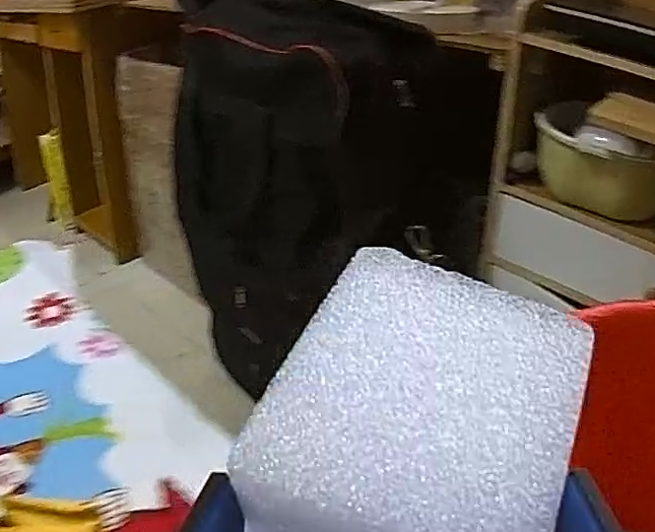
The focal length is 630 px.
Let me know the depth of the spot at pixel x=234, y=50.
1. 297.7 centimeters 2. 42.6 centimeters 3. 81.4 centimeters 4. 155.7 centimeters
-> 3
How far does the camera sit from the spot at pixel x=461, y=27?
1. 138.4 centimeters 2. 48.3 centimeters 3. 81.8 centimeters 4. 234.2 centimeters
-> 3
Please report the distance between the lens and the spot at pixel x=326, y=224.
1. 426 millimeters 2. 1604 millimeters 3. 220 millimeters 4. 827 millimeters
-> 4
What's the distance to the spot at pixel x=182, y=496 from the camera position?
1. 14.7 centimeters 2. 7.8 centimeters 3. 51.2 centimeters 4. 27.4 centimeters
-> 4
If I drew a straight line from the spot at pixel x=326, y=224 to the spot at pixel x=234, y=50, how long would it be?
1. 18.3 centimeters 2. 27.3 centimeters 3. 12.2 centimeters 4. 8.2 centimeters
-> 2
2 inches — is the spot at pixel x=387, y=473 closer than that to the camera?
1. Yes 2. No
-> 2
